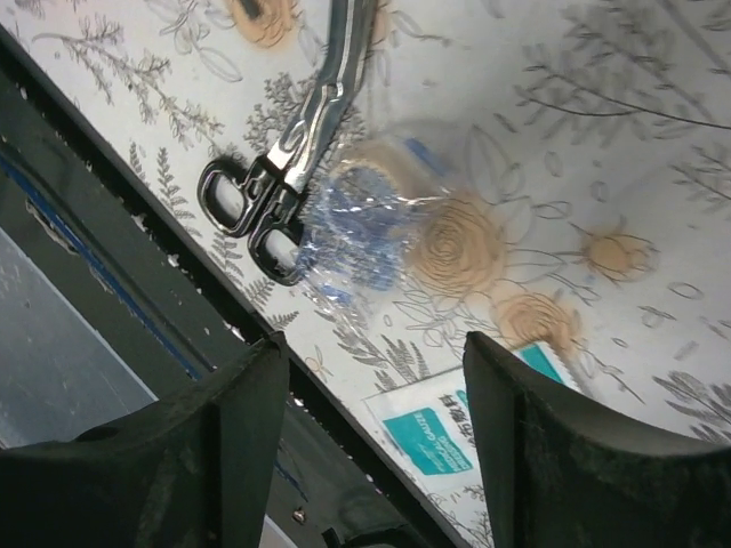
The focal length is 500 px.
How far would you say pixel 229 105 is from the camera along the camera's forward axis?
0.642ft

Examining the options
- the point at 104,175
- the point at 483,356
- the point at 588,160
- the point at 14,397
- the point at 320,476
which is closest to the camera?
the point at 483,356

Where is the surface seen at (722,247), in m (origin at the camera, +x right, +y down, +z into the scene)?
(0.100, -0.007, 0.134)

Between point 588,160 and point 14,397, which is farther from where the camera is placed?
point 14,397

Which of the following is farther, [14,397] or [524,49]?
[14,397]

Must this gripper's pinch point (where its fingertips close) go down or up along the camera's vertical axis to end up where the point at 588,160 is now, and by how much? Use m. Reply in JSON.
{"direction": "up", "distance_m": 0.053}

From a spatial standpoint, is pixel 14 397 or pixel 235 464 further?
pixel 14 397

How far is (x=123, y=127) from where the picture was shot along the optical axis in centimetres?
23.2

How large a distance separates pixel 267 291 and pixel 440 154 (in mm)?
114

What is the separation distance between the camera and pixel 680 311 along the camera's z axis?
0.485ft

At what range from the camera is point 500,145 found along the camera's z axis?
151 millimetres

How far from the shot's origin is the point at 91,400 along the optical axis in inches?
15.82

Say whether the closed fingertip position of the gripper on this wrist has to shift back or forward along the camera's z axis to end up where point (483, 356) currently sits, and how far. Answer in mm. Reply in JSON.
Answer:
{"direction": "back", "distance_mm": 29}

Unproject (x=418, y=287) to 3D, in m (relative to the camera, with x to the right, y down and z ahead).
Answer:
(0.021, 0.005, 0.192)

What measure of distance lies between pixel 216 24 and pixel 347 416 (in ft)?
0.607

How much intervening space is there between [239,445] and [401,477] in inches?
7.15

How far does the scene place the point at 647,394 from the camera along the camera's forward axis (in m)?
0.166

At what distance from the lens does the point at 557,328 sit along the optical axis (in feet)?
0.560

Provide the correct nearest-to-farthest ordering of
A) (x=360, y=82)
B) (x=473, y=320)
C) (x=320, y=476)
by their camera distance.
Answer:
(x=360, y=82) < (x=473, y=320) < (x=320, y=476)

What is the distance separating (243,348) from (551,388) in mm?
201

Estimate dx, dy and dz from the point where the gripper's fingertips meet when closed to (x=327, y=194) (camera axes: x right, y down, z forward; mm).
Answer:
(-17, -48, 29)

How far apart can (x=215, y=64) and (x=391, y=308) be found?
4.61 inches

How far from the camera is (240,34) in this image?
17.8 centimetres

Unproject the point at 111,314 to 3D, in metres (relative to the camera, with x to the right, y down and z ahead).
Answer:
(-0.161, 0.026, 0.316)

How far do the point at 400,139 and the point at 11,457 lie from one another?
0.145 meters

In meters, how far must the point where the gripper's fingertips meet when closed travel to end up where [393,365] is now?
0.074

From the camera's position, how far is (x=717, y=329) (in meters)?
0.145
